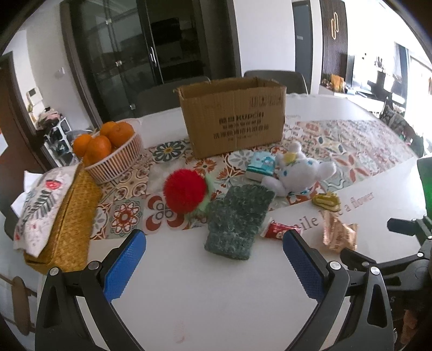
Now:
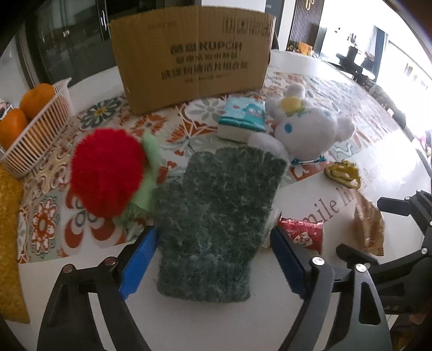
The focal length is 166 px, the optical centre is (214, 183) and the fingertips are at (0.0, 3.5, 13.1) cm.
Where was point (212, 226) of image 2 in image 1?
[235, 220]
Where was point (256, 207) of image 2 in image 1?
[257, 213]
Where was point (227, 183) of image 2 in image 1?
[244, 201]
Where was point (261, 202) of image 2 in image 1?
[260, 211]
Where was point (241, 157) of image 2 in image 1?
[253, 189]
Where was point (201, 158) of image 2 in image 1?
[234, 189]
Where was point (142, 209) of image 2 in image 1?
[202, 211]
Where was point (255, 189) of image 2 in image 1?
[257, 205]
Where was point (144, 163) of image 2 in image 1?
[205, 190]
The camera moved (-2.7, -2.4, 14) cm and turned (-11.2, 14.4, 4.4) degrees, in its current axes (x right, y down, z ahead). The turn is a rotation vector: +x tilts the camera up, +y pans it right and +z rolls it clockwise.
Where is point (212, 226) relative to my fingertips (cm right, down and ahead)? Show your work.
Same point in image 1: (235, 220)
Lens distortion: small
With the camera's turn undone = (235, 220) rotated by (11.2, -14.4, -4.4) degrees = (194, 187)
Disparity in y = 187 - 226 = -39 px
Pixels from centre = 187 - 183 = 4 px
Depth = (focal length * move down - pixels from centre * move ahead) / disparity = (166 * (-2.4) - 4 * 14) / (-39) = (-398.4 - 56) / (-39) = -454.4 / (-39) = 11.7 cm
Right of the camera = (x - centre x) * depth / focal length = (212 - 214) * 11.7 / 166 = -0.1 cm
Down from the camera = (y - centre y) * depth / focal length = (226 - 183) * 11.7 / 166 = 3.0 cm
From the fingertips = (right, down, depth) - fingertips = (-0.1, 3.0, 11.7) - (0.0, 3.5, 13.1) = (-0.1, -0.5, -1.4) cm
Is that point where the fingertips would close? yes
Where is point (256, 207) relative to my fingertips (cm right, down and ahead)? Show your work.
Same point in image 1: (257, 213)
Lens distortion: small
With the camera's turn undone = (257, 213) rotated by (11.2, -14.4, -4.4) degrees = (215, 178)
Disparity in x = 215 - 256 = -41 px
Pixels from centre = 215 - 214 = 1 px
Depth = (focal length * move right - pixels from centre * move ahead) / disparity = (166 * (-2.7) - 1 * 14) / (-41) = (-448.2 - 14) / (-41) = -462.2 / (-41) = 11.3 cm
Right of the camera = (x - centre x) * depth / focal length = (256 - 214) * 11.3 / 166 = 2.9 cm
Down from the camera = (y - centre y) * depth / focal length = (207 - 183) * 11.3 / 166 = 1.6 cm
From the fingertips = (right, down, depth) - fingertips = (2.9, 1.6, 11.3) - (0.0, 3.5, 13.1) = (2.9, -1.9, -1.8) cm
Is that point where the fingertips would close? no
